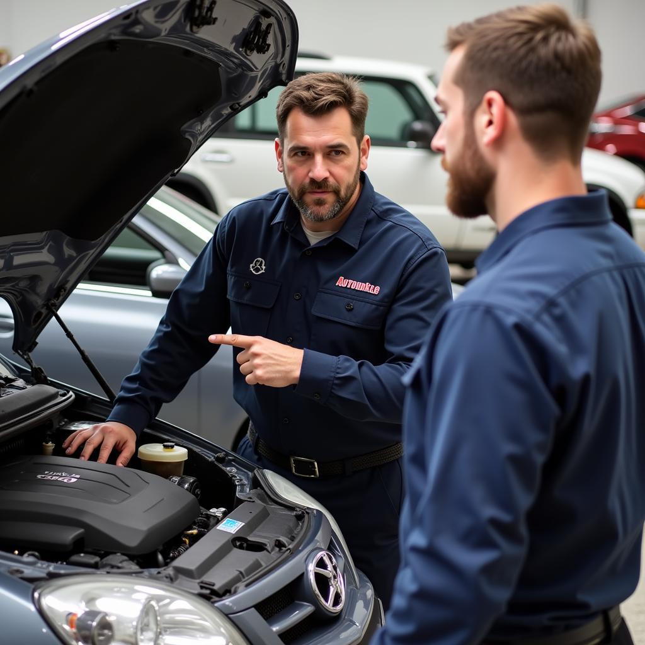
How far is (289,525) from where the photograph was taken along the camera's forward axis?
2186 mm

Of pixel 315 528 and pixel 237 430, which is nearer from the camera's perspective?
pixel 315 528

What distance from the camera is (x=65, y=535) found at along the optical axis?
189 centimetres

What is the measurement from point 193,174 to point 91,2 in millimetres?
6374

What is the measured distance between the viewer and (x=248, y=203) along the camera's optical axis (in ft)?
8.73

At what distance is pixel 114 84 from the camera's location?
209 cm

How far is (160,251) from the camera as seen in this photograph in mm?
3908

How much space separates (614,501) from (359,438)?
1.23 m

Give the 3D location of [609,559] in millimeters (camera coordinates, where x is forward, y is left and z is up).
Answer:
(1267, -390, -322)

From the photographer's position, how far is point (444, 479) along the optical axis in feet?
3.81

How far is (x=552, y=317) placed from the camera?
3.83 ft

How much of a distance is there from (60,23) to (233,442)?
33.6 feet

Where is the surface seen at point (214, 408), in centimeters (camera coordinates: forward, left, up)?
(365, 42, -34)

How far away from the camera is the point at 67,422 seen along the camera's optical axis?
8.32 ft

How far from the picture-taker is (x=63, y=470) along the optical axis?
7.02 ft

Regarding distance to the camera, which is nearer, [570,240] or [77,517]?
[570,240]

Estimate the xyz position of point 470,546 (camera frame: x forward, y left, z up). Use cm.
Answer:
(113, -18, -27)

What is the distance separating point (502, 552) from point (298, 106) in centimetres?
162

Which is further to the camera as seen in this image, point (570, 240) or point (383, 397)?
point (383, 397)

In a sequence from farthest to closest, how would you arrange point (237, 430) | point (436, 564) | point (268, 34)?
point (237, 430), point (268, 34), point (436, 564)

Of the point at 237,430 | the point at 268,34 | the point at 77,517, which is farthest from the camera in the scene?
the point at 237,430

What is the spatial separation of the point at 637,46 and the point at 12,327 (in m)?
12.2

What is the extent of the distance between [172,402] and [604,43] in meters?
12.0
